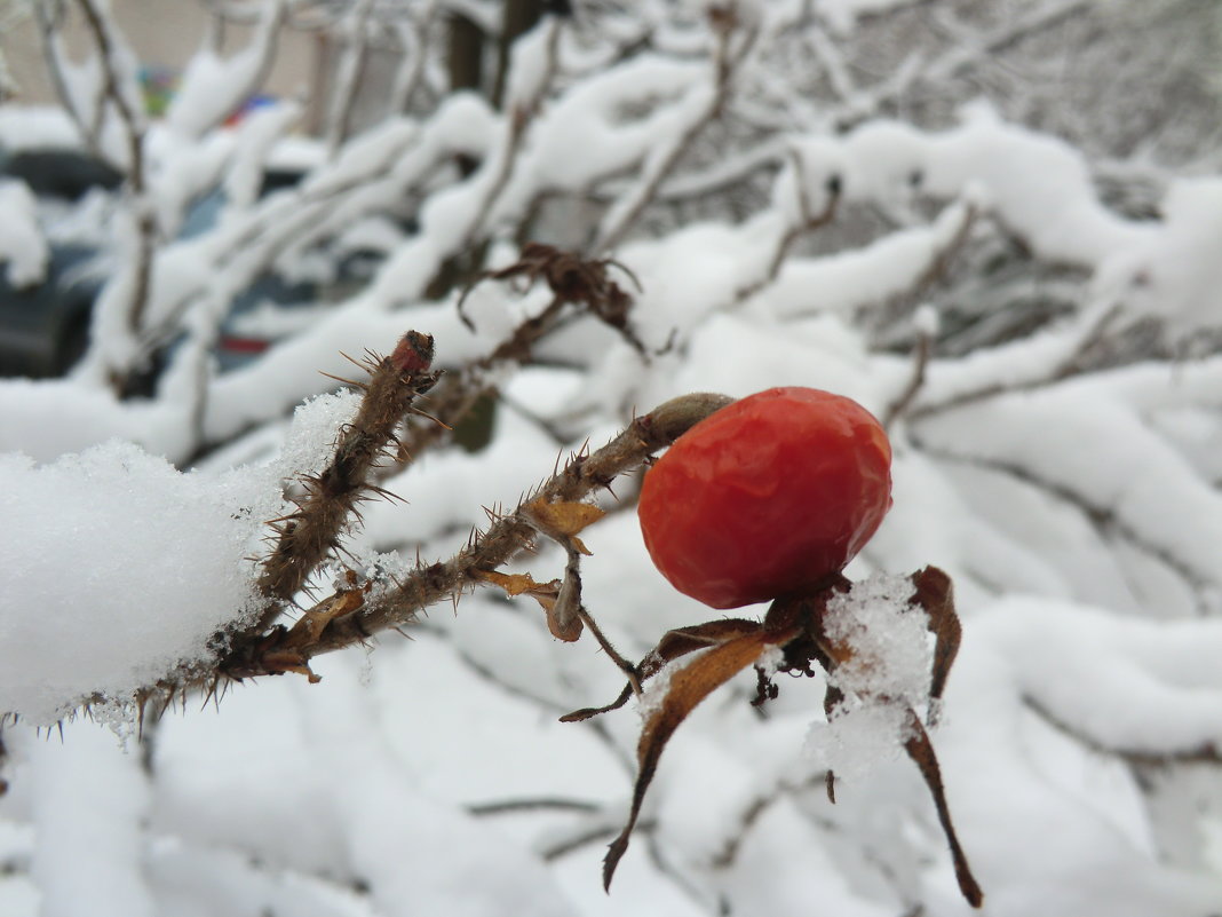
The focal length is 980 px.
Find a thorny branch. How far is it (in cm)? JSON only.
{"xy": [467, 562], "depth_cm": 8.8}
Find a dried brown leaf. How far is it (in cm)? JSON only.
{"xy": [679, 711], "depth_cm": 8.6}
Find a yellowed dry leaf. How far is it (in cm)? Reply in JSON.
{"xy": [562, 518], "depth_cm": 8.4}
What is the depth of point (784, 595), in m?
0.095
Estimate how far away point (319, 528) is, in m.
0.087
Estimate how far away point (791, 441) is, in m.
0.091
